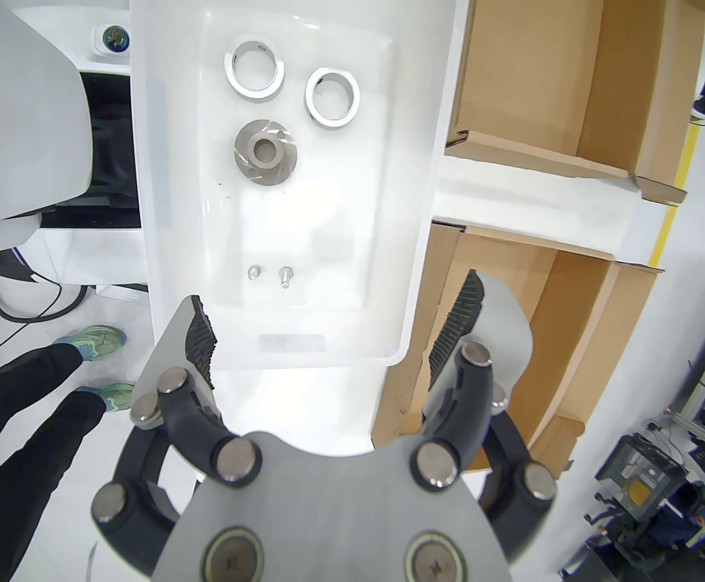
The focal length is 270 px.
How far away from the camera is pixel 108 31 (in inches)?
17.50

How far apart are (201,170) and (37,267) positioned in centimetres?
63.0

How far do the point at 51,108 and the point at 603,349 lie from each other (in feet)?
2.67

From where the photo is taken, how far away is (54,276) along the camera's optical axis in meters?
0.58

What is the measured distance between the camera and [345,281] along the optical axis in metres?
0.30

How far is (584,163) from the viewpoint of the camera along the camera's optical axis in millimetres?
232

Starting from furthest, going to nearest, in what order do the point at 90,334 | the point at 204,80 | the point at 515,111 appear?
the point at 90,334
the point at 515,111
the point at 204,80

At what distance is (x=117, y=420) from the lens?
3.689 feet

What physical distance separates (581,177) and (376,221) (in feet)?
0.85

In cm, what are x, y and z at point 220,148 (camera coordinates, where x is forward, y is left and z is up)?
(23.8, 10.6, 12.4)

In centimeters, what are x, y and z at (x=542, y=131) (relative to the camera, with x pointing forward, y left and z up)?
(28.0, -23.6, 17.5)

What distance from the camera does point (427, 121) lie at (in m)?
0.20

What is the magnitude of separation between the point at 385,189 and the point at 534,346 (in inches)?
12.24

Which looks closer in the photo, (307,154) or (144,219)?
(144,219)

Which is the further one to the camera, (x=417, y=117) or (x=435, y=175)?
(x=417, y=117)

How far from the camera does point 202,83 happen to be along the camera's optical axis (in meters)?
0.22

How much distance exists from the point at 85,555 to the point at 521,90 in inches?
110.03

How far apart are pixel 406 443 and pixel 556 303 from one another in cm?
39.2

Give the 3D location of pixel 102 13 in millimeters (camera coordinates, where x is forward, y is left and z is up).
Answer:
(442, 440, 518)

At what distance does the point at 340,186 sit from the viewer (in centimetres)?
26.7

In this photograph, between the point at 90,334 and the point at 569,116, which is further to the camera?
the point at 90,334

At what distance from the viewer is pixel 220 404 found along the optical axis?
1.080 feet

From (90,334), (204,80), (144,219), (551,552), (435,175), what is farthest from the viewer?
(551,552)
